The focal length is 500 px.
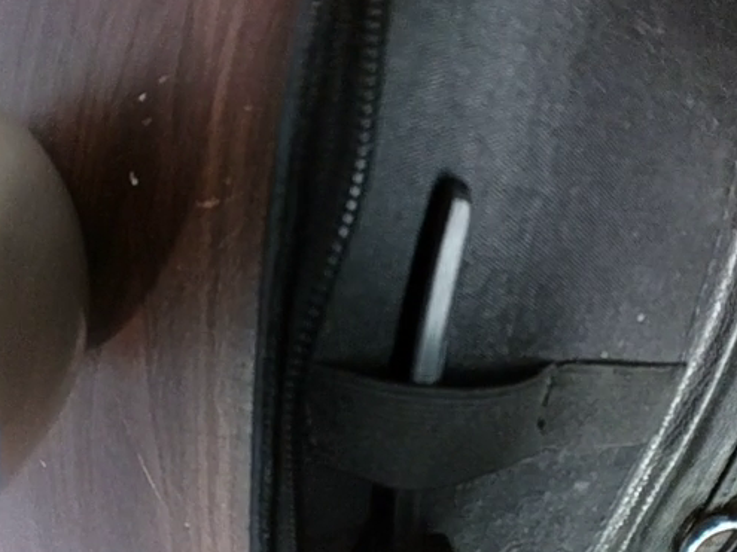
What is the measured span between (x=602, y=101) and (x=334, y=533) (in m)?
0.100

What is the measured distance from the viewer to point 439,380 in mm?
87

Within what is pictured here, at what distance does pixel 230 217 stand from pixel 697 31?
0.113 metres

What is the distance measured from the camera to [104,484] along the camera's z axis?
0.160 meters

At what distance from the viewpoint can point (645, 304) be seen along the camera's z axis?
9.0 cm

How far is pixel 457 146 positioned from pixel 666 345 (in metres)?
0.061

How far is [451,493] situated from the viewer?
9.7 cm

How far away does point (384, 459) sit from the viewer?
8.4 centimetres

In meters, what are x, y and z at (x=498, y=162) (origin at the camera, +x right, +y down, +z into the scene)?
(0.022, -0.020, 0.083)

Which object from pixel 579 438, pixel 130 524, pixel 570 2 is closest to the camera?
pixel 570 2

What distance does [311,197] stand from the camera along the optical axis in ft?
0.258

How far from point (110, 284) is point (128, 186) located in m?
0.030

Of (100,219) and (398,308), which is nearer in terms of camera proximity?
(398,308)

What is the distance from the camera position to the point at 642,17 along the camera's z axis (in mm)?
76

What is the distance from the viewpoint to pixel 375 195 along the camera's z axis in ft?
0.266

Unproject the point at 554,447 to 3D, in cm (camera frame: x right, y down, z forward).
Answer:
(3.9, 3.6, 9.7)

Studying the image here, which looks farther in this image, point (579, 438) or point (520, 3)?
point (579, 438)

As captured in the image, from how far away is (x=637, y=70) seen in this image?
0.258 ft

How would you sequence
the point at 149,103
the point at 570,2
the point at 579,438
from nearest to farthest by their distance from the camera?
1. the point at 570,2
2. the point at 579,438
3. the point at 149,103

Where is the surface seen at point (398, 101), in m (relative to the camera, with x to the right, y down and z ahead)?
(0.005, -0.028, 0.079)

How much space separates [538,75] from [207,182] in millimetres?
81

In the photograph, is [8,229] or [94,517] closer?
[8,229]

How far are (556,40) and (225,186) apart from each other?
82 millimetres
